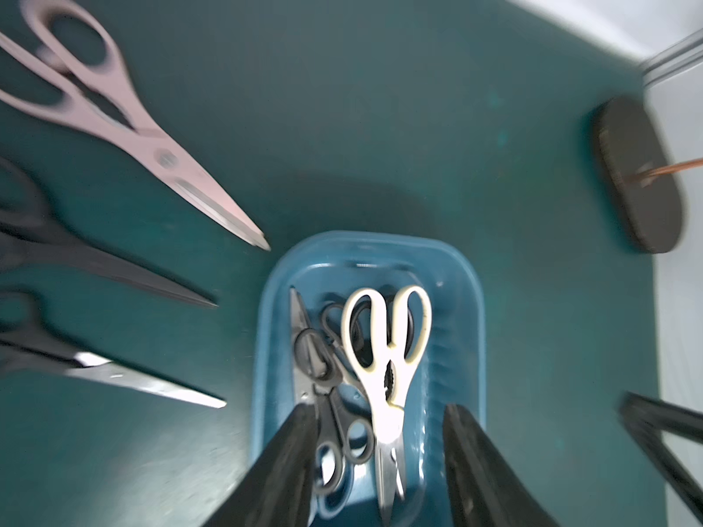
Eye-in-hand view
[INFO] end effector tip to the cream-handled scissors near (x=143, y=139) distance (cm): 23
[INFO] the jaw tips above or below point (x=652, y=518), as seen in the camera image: above
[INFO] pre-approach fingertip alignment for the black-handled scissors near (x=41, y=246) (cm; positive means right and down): [-21, -1]
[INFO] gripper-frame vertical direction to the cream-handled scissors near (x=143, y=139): up
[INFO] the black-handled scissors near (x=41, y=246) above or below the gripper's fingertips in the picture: above
